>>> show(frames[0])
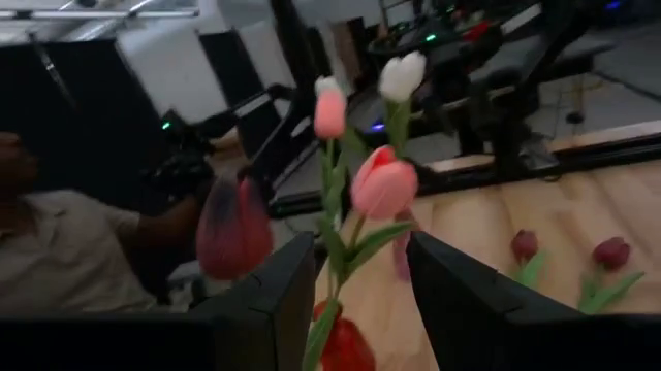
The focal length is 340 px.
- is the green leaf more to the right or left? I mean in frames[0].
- Right.
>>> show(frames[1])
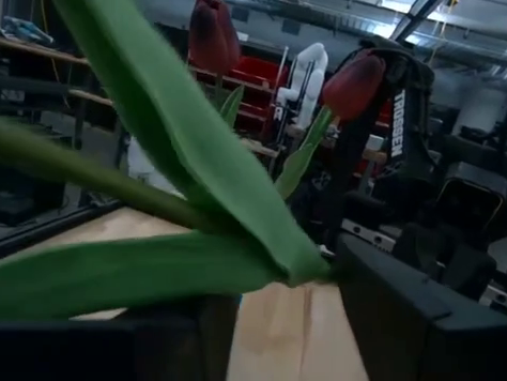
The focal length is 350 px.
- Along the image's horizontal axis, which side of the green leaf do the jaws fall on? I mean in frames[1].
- Right.
